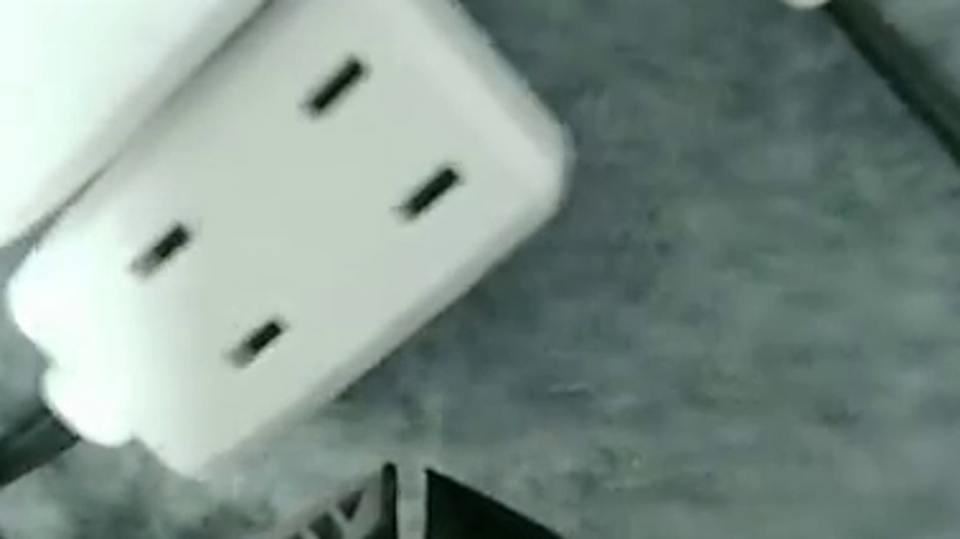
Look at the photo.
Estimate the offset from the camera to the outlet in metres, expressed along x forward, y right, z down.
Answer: [0.095, -0.016, -0.009]
